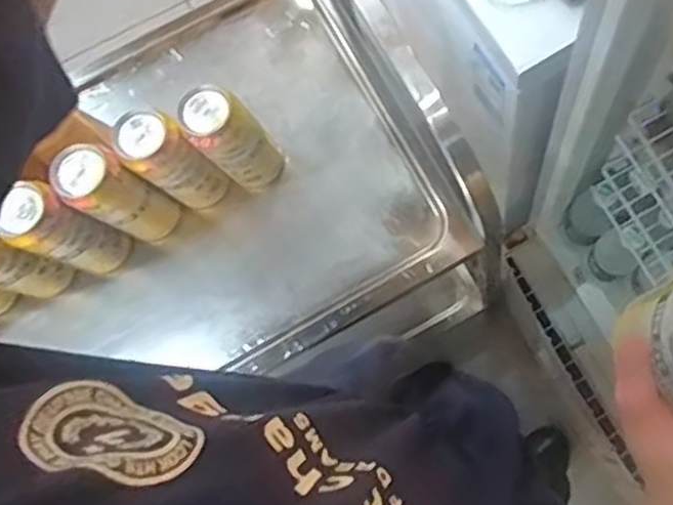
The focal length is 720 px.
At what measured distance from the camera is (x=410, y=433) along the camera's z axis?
1.354ft

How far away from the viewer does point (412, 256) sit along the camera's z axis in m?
0.836

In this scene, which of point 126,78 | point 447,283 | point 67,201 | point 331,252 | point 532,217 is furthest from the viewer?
point 447,283

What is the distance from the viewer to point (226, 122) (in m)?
0.747

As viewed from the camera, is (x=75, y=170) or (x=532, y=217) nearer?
(x=75, y=170)

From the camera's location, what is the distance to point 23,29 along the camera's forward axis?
28.6 centimetres

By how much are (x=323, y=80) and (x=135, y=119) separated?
242 millimetres

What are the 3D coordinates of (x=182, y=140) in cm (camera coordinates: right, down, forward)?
(-15.1, -11.5, 76.9)

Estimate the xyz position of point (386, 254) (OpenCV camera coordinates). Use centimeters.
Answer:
(6.1, 0.2, 84.7)

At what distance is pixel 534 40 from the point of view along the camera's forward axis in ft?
2.511

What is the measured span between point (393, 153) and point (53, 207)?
0.366m

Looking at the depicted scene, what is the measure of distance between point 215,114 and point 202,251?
0.715 ft

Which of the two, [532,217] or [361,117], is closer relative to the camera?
[361,117]

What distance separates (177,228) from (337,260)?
0.670 feet

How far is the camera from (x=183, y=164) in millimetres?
795

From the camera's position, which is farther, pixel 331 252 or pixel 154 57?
pixel 154 57

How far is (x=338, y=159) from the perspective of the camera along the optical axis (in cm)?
90.3

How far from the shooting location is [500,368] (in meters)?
1.455

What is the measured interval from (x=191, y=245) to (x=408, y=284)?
274 millimetres

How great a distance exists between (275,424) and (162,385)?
51 mm

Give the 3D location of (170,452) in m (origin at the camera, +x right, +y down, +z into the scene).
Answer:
(-0.057, 0.071, 0.282)

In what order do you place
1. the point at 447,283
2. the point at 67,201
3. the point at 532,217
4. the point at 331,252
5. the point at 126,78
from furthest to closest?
1. the point at 447,283
2. the point at 532,217
3. the point at 126,78
4. the point at 331,252
5. the point at 67,201

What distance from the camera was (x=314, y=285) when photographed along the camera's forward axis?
0.865 metres
